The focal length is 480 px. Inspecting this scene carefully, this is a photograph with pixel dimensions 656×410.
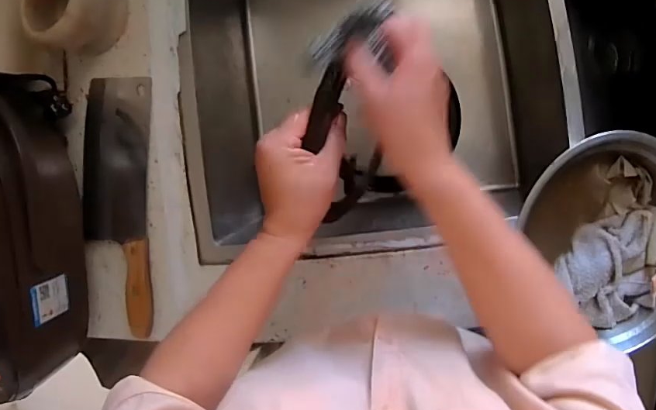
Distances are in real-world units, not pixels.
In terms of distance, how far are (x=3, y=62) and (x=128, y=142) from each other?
0.184 metres

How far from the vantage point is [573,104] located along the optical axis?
1.502 ft

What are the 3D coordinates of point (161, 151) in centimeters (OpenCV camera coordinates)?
(-19.2, -6.1, 52.5)

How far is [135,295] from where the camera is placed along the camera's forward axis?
531 mm

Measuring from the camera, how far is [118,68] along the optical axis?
0.523 meters

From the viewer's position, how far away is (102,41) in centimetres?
49.5

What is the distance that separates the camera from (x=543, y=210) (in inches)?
18.12

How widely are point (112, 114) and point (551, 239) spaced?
1.721ft

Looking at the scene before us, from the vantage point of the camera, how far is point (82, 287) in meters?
0.503

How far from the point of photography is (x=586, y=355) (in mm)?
300

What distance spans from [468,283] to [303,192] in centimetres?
14.4

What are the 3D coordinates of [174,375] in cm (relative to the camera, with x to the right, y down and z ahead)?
(-12.3, 13.9, 35.5)

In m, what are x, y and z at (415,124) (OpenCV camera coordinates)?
(0.063, -0.057, 0.334)

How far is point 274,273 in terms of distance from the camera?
1.235ft

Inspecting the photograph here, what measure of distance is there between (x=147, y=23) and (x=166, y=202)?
21.7 cm

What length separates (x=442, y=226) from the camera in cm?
34.4
